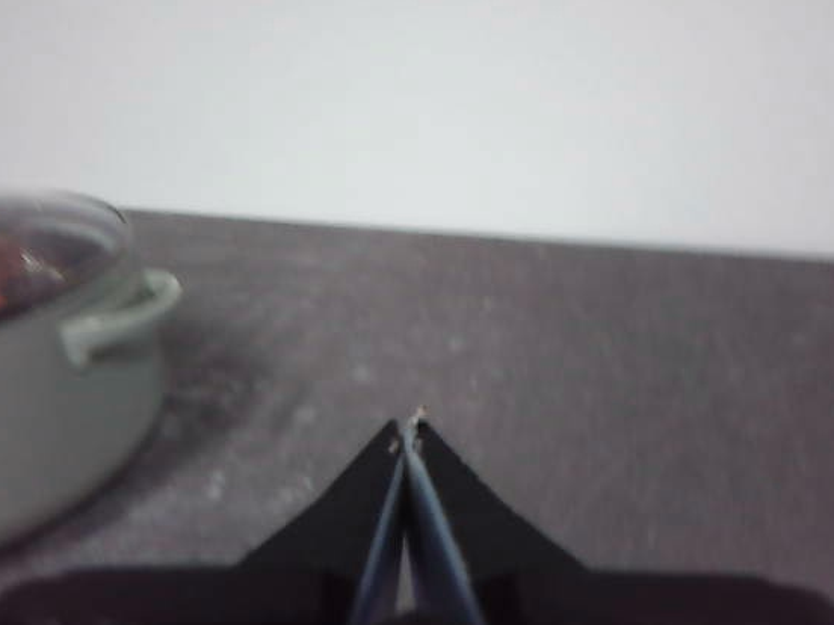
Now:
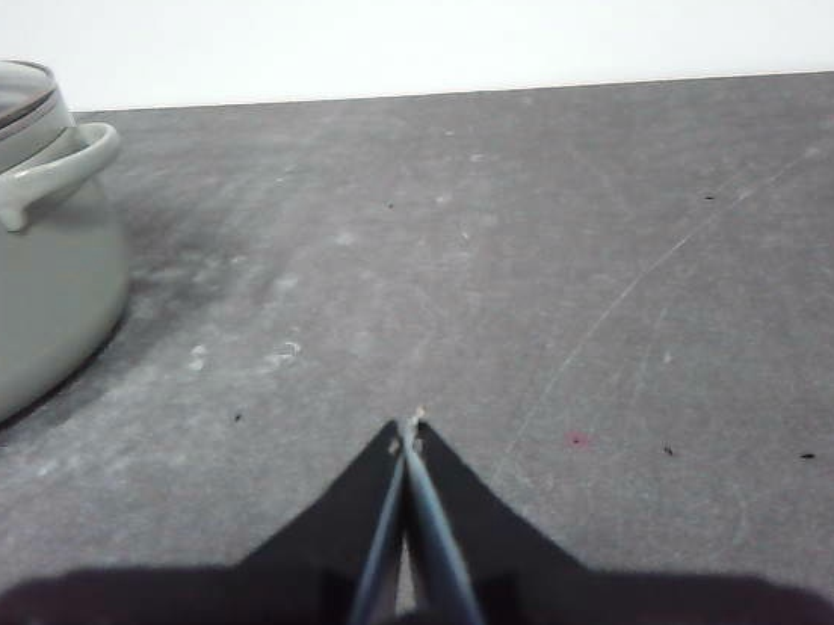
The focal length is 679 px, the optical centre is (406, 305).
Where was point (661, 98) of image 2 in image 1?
[663, 265]
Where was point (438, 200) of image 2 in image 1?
[451, 344]
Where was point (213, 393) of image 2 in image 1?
[228, 525]
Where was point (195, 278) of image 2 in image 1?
[220, 400]
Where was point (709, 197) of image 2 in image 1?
[700, 375]
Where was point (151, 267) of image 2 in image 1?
[180, 384]
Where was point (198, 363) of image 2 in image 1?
[216, 490]
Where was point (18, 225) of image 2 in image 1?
[83, 362]
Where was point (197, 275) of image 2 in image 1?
[222, 397]
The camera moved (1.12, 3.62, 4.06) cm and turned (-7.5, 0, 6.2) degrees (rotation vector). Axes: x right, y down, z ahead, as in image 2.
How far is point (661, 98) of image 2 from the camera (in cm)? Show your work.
Match in image 1: (663, 265)
Lens distortion: small
With the camera's turn undone = (663, 265) rotated by (7.5, 0, -6.2) degrees = (657, 146)
Shift in y = 146 − 98 = 48 px
Pixels from centre = 146 − 305 = -159 px
Depth = (focal length × move down − pixels from centre × move ahead) / shift = (679 × 3.62 − (-159) × 4.06) / 48 = (2457.98 − (-645.54)) / 48 = 3103.52 / 48 = 64.7 cm
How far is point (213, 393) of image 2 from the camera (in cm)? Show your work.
Match in image 1: (228, 525)
Lens distortion: small
With the camera's turn undone = (228, 525) rotated by (7.5, 0, -6.2) degrees = (253, 447)
Shift in y = 447 − 393 = 54 px
Pixels from centre = 447 − 305 = 142 px
Depth = (focal length × move down − pixels from centre × move ahead) / shift = (679 × 3.62 − 142 × 4.06) / 54 = (2457.98 − 576.52) / 54 = 1881.46 / 54 = 34.8 cm
